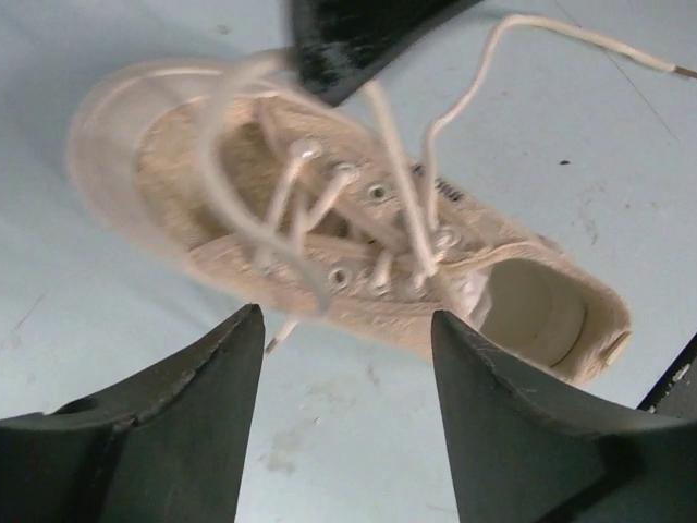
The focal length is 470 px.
Query: distance left right from fingers to the thin dark scratch @ 614,62 (centimetres)?
Result: right 14.9 cm
Query: How far is the shoe from my fingertips (centimetres)?
Result: 8.9 cm
Query: From the tips of the fingers, how far forward along the approach axis is the thin dark scratch @ 614,62 (centimetres)?
Result: 16.6 cm
